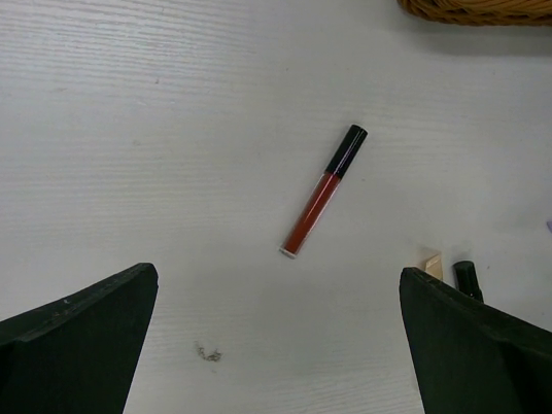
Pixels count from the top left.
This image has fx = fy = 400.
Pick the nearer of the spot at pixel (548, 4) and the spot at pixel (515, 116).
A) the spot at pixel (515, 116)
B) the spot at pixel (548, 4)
B) the spot at pixel (548, 4)
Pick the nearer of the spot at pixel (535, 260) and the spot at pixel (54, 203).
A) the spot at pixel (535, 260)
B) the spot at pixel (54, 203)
B) the spot at pixel (54, 203)
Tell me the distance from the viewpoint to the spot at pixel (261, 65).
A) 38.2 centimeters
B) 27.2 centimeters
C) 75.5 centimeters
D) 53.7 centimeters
B) 27.2 centimeters
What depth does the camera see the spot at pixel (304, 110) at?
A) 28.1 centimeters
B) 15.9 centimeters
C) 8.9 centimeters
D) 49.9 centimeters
A) 28.1 centimeters
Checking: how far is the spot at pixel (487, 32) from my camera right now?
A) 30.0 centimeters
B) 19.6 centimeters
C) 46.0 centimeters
A) 30.0 centimeters
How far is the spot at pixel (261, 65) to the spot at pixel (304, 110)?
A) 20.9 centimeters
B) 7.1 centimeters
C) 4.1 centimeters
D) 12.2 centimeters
C) 4.1 centimeters
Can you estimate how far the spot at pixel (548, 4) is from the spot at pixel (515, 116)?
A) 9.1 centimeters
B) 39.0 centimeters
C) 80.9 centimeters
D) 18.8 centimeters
A) 9.1 centimeters
